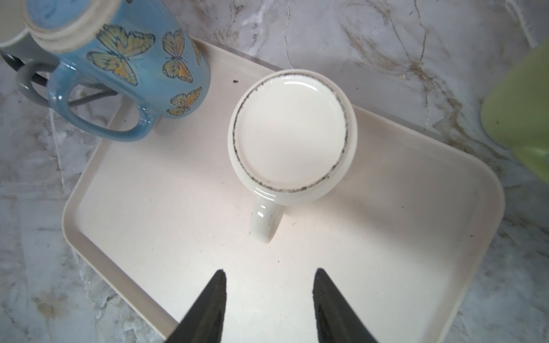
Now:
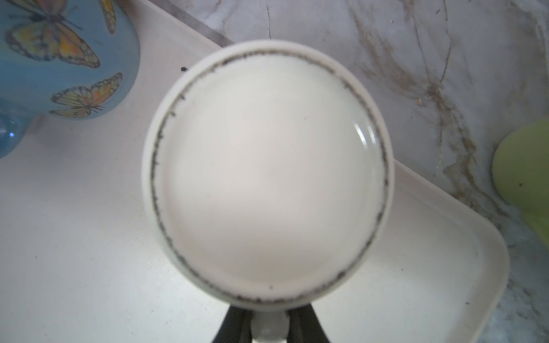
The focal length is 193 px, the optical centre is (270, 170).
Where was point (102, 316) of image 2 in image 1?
[184, 239]
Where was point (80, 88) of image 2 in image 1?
[182, 94]
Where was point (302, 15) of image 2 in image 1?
[308, 36]
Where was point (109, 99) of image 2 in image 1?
[194, 103]
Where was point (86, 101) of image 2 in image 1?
[184, 103]
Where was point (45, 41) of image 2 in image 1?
[174, 68]
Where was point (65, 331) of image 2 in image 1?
[163, 248]
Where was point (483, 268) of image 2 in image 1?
[483, 203]
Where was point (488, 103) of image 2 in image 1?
[468, 69]
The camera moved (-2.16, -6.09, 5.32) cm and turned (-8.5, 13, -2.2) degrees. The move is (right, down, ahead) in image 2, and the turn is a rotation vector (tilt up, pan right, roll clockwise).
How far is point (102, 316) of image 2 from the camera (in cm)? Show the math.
Same point in image 1: (184, 239)
Lens distortion: small, but non-square pixels can throw off triangulation
Depth ≈ 13.5 cm
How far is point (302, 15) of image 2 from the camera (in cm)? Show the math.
Same point in image 1: (308, 36)
Lens distortion: small, but non-square pixels can throw off triangulation
Depth ≈ 14.0 cm
